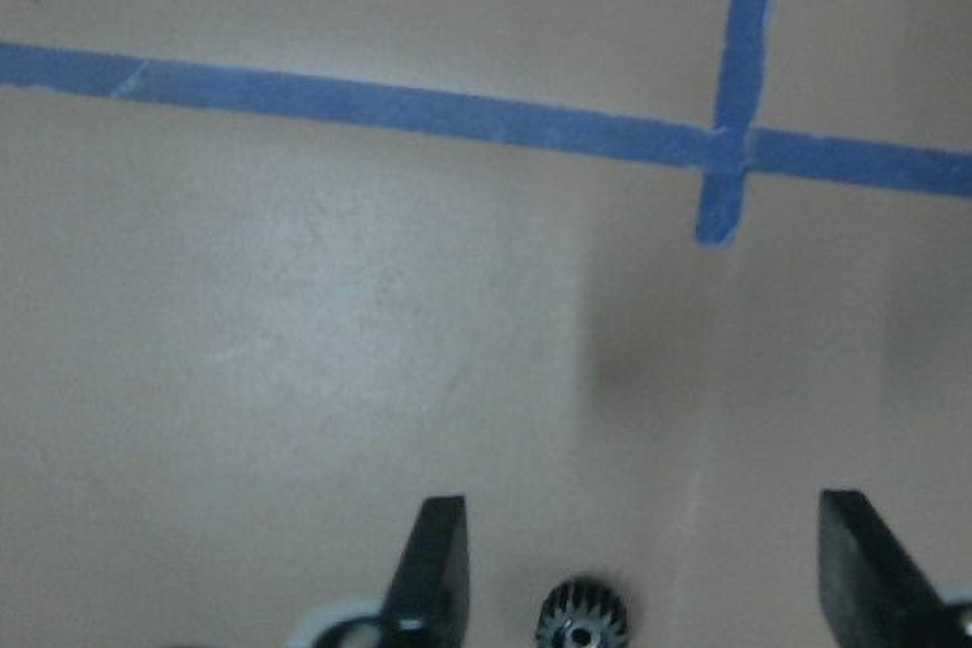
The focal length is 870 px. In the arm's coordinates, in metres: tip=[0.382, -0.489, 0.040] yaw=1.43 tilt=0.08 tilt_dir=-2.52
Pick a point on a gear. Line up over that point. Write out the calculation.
Gear: at (582, 617)
Where the gripper would land: (637, 454)
Error right in the picture: about -0.013 m
Error up in the picture: about -0.037 m
Picture right, in the arm's axes = (cos(yaw), sin(yaw)) = (cos(1.43), sin(1.43)) = (0.140, 0.990)
Picture up, in the arm's axes = (-sin(yaw), cos(yaw)) = (-0.990, 0.140)
Move = error right * picture right + error up * picture up = -0.013 * (0.140, 0.990) + (-0.037) * (-0.990, 0.140) = (0.035, -0.018) m
Goal = tip + move = (0.382, -0.489) + (0.035, -0.018) = (0.417, -0.507) m
Distance to move = sqrt(0.035^2 + (-0.018)^2) = 0.039 m
Lined up already (within 0.02 m)? 0.039 >= 0.02, so no
